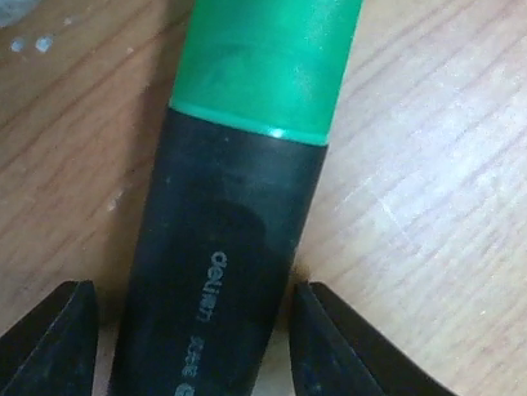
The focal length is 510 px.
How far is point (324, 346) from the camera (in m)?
0.071
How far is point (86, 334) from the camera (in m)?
0.085
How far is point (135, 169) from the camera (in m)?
0.095
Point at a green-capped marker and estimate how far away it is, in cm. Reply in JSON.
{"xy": [260, 143], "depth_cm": 7.7}
